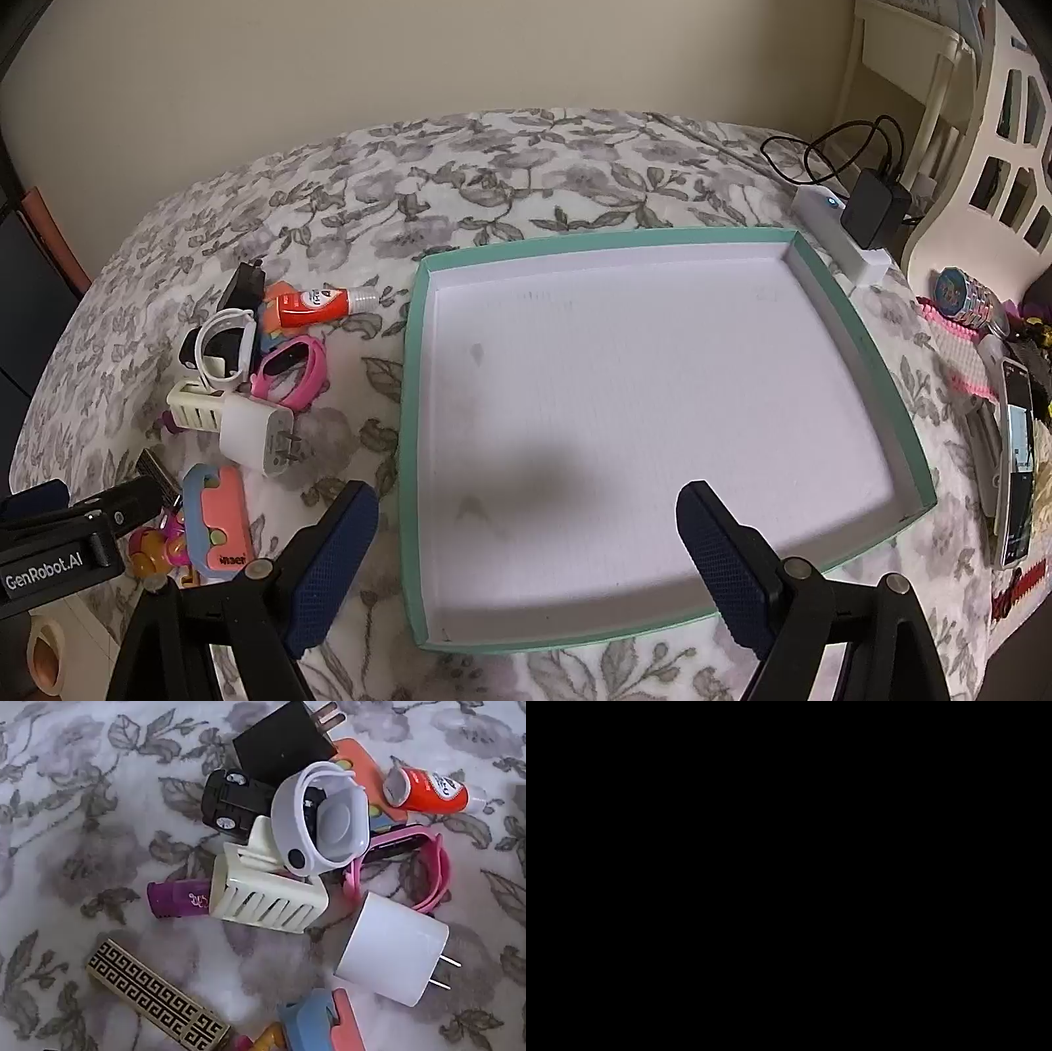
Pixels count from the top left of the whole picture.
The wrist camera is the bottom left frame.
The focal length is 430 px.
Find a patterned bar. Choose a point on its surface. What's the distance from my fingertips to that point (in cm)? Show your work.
Where the fingertips would meet: at (248, 1038), depth ≈ 13.1 cm
Patterned bar: at (158, 995), depth ≈ 19.9 cm
Forward = object depth - fingertip depth = 19.9 - 13.1 = 6.8 cm
Right of the fingertips ≈ -4.3 cm
Down from the fingertips ≈ -0.2 cm
Total distance = √(forward² + right² + down²) = √(6.8² + (-4.3)² + (-0.2)²) = 8.0 cm
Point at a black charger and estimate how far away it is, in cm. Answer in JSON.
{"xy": [283, 739], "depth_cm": 22.5}
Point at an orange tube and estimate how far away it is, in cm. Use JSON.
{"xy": [431, 789], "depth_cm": 20.9}
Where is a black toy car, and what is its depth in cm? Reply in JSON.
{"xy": [232, 800], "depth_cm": 21.6}
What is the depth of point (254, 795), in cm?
22.2
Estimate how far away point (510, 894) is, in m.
0.218
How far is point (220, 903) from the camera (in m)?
0.197
